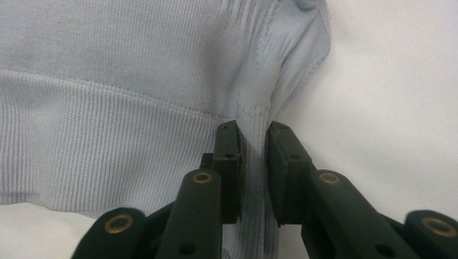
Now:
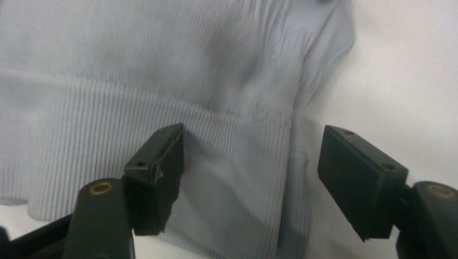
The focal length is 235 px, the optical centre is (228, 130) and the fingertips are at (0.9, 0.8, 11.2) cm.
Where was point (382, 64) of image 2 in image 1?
[356, 73]
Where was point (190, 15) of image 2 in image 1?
[186, 23]
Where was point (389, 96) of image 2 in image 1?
[361, 104]
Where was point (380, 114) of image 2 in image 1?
[353, 121]
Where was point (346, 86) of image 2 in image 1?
[323, 93]
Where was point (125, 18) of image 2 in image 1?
[125, 26]
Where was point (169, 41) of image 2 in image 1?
[166, 48]
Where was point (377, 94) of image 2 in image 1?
[351, 101]
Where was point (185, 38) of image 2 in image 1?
[181, 44]
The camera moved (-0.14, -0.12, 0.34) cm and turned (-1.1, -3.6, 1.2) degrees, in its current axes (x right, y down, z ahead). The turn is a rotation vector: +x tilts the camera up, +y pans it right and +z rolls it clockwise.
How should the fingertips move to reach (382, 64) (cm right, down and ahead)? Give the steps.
Match in image 1: (356, 73)
Lens distortion: small
Without the rotation = (356, 73) rotated by (1.1, 3.6, -1.2) degrees = (375, 63)
Disparity in x = 375 - 382 = -7 px, too small to triangulate
Estimated depth ≈ 13.0 cm
Right of the camera = (x - centre x) × depth / focal length = (382 - 228) × 13.0 / 235 = 8.5 cm
Down from the camera = (y - centre y) × depth / focal length = (64 - 130) × 13.0 / 235 = -3.7 cm
Offset = (right, down, depth) - fingertips = (8.5, -3.7, 13.0) - (0.9, 0.8, 11.2) = (7.6, -4.5, 1.8) cm
Between the fingers? no
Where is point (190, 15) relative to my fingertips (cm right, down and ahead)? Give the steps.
Match in image 1: (186, 23)
Lens distortion: small
Without the rotation = (186, 23) rotated by (1.1, 3.6, -1.2) degrees = (199, 19)
Disparity in x = 199 - 190 = 9 px, too small to triangulate
Estimated depth ≈ 11.4 cm
Right of the camera = (x - centre x) × depth / focal length = (190 - 228) × 11.4 / 235 = -1.8 cm
Down from the camera = (y - centre y) × depth / focal length = (15 - 130) × 11.4 / 235 = -5.6 cm
Offset = (right, down, depth) - fingertips = (-1.8, -5.6, 11.4) - (0.9, 0.8, 11.2) = (-2.7, -6.4, 0.2) cm
Between the fingers? no
